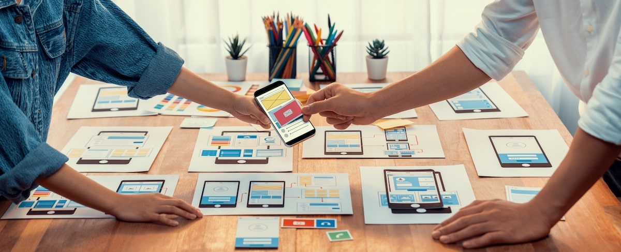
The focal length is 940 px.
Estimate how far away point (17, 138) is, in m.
1.631
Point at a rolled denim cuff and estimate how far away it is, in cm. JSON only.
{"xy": [158, 74], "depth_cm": 192.1}
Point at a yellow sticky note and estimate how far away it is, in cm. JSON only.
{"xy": [391, 123], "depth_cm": 209.4}
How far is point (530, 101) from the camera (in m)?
2.215
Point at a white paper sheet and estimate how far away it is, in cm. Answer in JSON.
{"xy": [295, 193], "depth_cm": 180.6}
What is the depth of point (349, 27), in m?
2.746
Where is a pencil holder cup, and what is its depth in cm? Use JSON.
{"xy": [322, 62], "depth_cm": 235.3}
